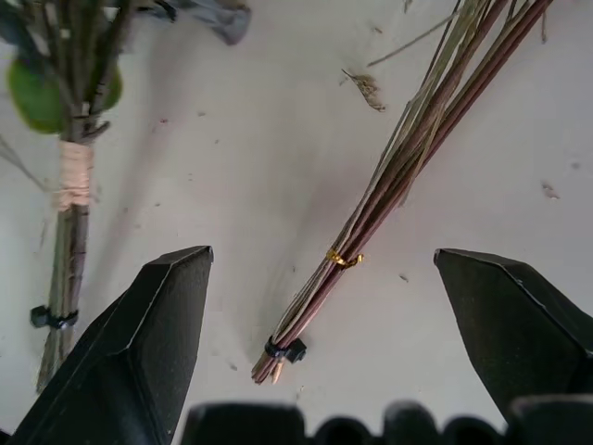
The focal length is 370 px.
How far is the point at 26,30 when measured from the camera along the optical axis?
0.111 metres

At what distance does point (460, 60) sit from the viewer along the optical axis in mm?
112

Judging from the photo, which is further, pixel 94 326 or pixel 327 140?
pixel 327 140

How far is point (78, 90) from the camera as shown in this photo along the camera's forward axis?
0.401ft

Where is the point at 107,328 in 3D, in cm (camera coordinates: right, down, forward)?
(-3.2, 1.8, 6.3)

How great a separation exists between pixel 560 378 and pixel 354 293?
3.42 inches

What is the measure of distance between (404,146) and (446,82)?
2.3 cm

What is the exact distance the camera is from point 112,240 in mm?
169

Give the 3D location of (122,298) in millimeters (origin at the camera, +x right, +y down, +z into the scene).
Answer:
(-32, 15, 69)

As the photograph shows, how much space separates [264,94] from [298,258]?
0.221 ft

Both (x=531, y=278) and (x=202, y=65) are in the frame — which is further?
(x=202, y=65)

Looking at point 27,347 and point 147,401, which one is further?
point 27,347

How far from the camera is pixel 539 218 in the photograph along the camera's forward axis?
0.128 metres

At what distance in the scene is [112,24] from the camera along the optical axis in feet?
0.397

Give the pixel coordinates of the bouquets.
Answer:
[371,213]

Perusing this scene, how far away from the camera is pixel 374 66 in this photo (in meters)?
0.136

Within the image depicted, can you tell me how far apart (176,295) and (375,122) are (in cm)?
9.7

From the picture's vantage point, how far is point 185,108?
152mm
